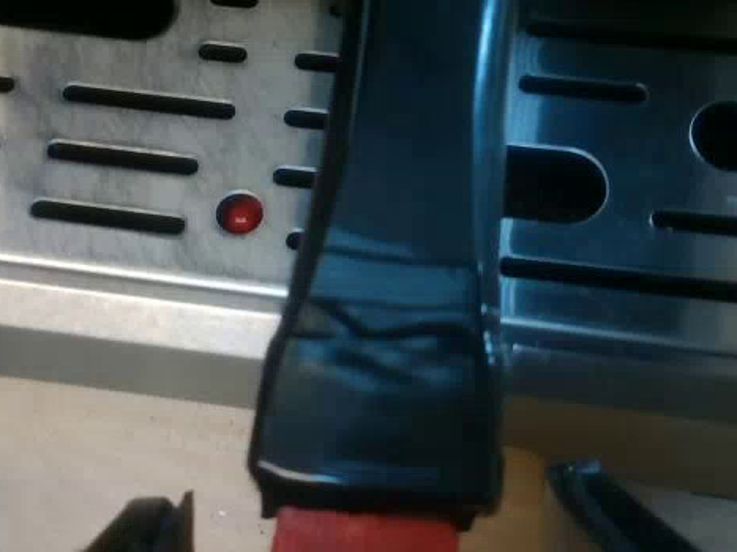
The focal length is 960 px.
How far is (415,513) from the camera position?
0.319 ft

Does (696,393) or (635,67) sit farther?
(635,67)

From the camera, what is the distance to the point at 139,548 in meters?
0.10

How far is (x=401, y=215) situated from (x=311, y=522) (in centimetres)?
3.5

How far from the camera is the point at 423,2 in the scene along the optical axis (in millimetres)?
121

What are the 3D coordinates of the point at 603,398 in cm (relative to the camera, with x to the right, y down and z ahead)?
(5.2, 2.7, 21.2)

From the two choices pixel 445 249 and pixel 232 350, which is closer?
pixel 445 249

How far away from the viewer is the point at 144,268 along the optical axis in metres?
0.22

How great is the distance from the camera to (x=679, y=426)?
0.21 m

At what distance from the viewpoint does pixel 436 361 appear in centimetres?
10.0

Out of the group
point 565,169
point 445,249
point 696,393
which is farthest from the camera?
point 565,169

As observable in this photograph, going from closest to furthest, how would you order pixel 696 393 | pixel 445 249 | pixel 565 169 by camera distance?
pixel 445 249, pixel 696 393, pixel 565 169

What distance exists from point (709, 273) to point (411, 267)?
0.13 metres

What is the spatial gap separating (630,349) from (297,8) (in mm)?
117

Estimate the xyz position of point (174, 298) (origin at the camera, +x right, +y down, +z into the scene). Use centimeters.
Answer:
(-4.4, 0.5, 22.0)

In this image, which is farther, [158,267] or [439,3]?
[158,267]

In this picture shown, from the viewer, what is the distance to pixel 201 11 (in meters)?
0.25

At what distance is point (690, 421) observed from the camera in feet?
0.70

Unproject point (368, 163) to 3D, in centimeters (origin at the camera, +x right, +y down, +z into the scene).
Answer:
(0.0, -1.3, 11.1)

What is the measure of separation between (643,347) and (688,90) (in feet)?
0.22

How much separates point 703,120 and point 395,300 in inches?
6.13

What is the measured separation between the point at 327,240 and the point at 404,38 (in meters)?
0.03

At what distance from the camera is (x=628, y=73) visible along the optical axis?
237mm
